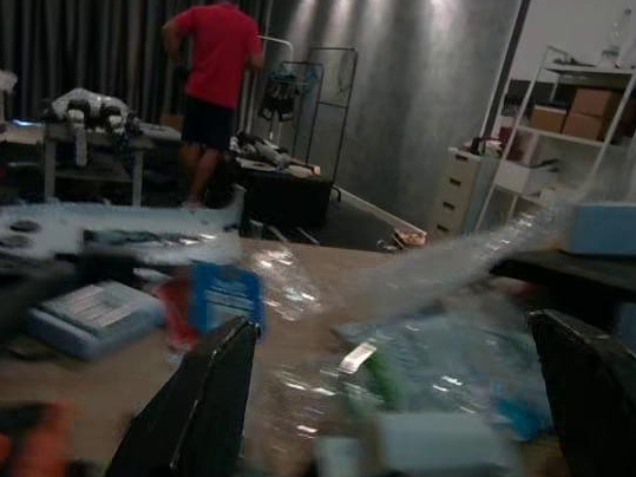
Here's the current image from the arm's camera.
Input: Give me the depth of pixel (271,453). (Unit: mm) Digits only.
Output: 273
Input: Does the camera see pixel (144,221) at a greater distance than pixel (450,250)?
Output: Yes.
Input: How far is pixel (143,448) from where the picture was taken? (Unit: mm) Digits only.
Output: 65
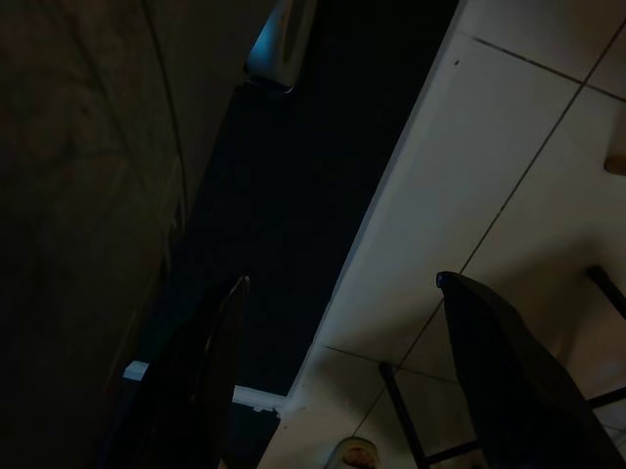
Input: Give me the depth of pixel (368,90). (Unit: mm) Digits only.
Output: 633
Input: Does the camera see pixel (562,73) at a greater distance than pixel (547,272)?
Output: No.
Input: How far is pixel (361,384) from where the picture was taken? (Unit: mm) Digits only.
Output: 913
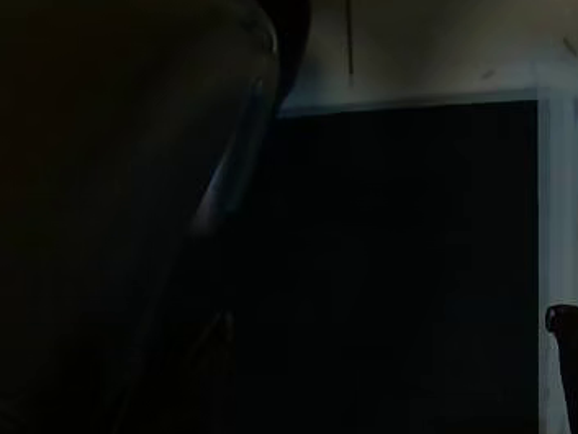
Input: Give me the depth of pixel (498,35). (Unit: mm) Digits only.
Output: 549
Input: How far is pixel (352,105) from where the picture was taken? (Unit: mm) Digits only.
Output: 566
